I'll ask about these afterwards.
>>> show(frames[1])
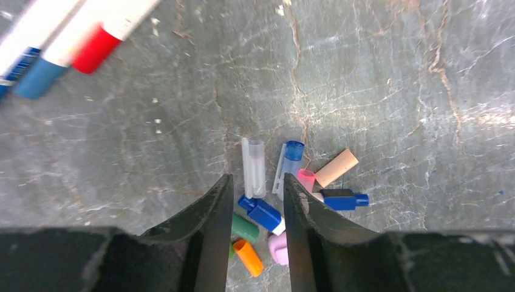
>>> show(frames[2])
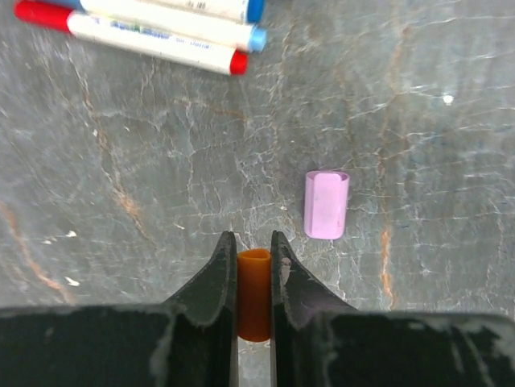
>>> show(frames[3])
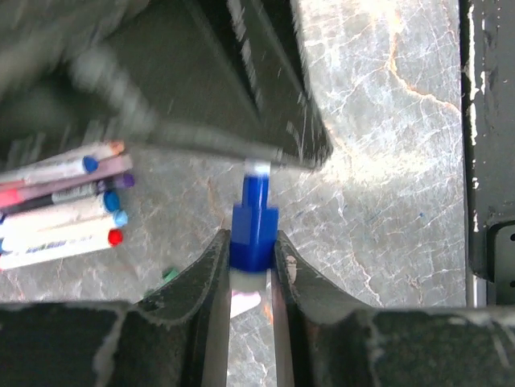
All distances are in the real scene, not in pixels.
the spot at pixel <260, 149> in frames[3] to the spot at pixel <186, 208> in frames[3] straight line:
16.7 cm
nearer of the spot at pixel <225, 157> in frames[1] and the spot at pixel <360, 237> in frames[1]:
the spot at pixel <360, 237> in frames[1]
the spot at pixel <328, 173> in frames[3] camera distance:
25.9 cm
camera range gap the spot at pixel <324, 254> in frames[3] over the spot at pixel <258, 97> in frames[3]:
17.0 cm
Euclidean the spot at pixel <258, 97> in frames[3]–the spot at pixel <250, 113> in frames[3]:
0.6 cm
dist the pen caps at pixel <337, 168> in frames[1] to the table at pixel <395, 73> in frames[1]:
7.2 cm
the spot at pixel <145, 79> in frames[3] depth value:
7.5 cm
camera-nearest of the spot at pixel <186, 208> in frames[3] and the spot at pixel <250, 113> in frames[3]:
the spot at pixel <250, 113> in frames[3]
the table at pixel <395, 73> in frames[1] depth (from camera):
16.9 cm
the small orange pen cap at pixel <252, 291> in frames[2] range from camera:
10.8 cm
